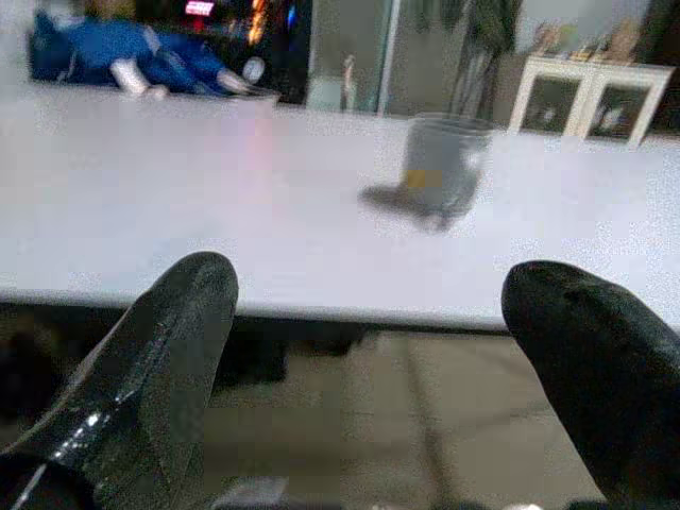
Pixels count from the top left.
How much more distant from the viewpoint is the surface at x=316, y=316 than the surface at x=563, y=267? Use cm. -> 17.9 centimeters
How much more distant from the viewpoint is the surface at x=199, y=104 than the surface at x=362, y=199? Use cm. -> 41.1 centimeters
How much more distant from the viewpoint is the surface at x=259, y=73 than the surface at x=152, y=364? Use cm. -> 108.6 centimeters
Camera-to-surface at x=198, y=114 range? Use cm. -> 78.0 centimeters
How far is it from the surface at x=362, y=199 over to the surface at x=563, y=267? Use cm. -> 37.3 centimeters
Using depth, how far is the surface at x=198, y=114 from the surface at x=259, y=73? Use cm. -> 43.2 centimeters
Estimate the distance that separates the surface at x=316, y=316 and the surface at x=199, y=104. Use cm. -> 74.0 centimeters
